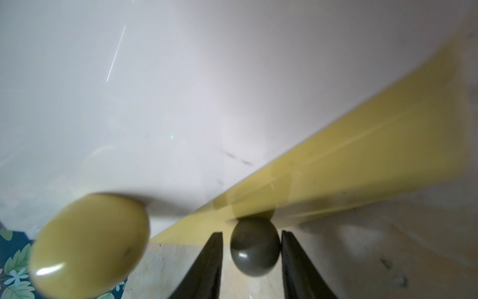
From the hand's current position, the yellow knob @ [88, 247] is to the left.
